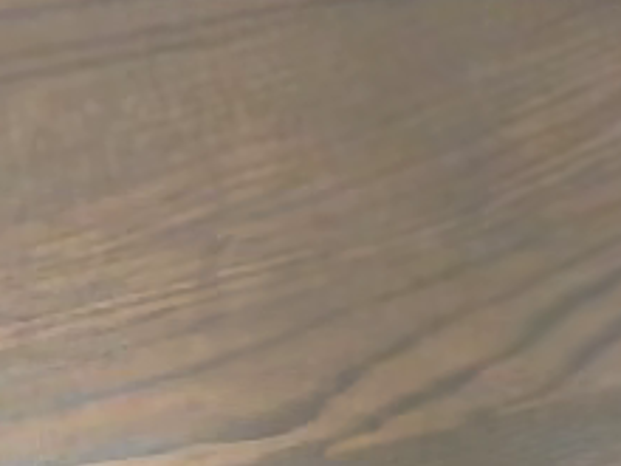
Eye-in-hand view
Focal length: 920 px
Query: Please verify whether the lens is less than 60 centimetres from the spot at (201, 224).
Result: yes
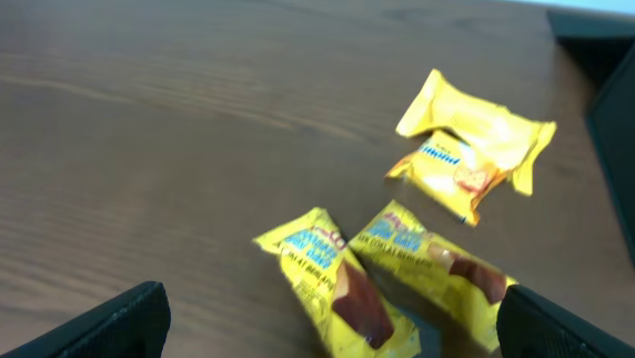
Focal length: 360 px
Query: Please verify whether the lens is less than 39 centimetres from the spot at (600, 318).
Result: yes
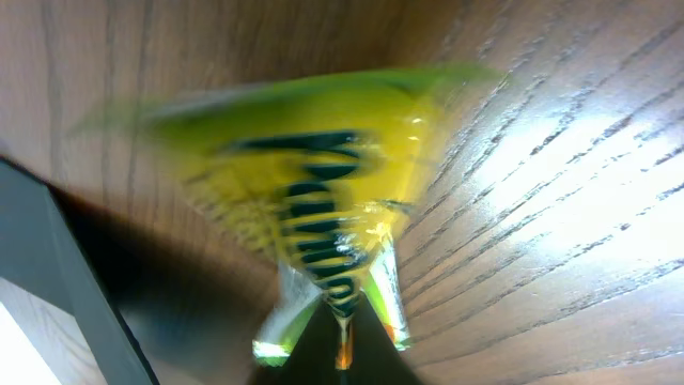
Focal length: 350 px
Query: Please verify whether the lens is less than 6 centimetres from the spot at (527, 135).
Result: no
